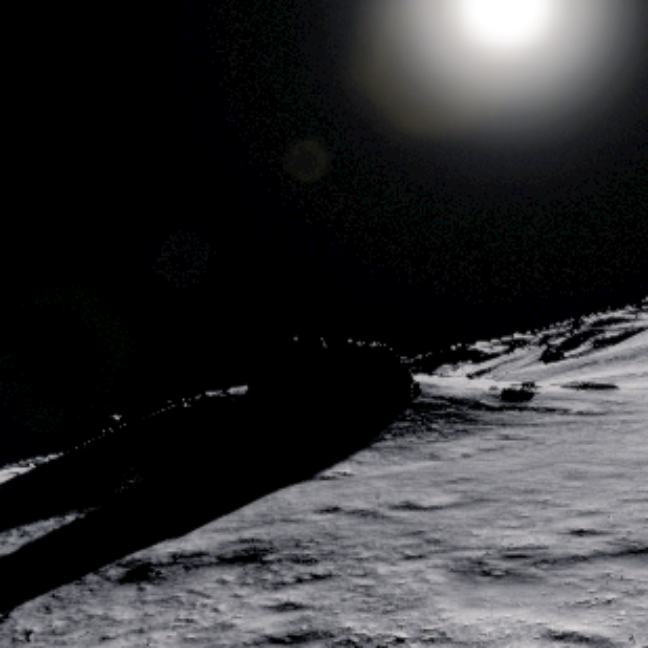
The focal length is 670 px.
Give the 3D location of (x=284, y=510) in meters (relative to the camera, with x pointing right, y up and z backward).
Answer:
(-0.95, -3.69, -14.71)

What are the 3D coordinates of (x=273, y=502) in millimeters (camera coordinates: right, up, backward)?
(-1251, -3789, -15775)

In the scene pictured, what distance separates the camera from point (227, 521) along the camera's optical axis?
48.8ft

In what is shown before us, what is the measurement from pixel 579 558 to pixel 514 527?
1.97 metres

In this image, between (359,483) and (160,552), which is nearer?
(160,552)

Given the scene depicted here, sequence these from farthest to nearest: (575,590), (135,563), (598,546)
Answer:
(135,563)
(598,546)
(575,590)

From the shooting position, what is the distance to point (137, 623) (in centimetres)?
938

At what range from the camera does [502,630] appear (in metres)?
7.07

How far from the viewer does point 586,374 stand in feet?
182

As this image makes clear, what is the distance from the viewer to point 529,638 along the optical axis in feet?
22.3

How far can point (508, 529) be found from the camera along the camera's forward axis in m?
10.8

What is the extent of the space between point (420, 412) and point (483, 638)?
59.5 feet

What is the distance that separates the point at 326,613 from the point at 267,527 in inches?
209

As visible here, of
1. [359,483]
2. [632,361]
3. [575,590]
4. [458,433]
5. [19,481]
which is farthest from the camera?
[632,361]

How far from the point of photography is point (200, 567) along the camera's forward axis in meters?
11.7

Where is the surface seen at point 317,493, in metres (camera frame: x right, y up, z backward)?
(-0.28, -3.60, -15.85)

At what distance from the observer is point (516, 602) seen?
7.75 meters

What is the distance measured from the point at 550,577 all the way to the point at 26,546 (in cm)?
1334

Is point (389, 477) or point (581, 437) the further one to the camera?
point (581, 437)

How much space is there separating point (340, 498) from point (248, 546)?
304 cm

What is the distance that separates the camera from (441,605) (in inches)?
315

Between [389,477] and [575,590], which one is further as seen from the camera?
[389,477]

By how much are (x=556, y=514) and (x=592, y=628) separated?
4.48 meters
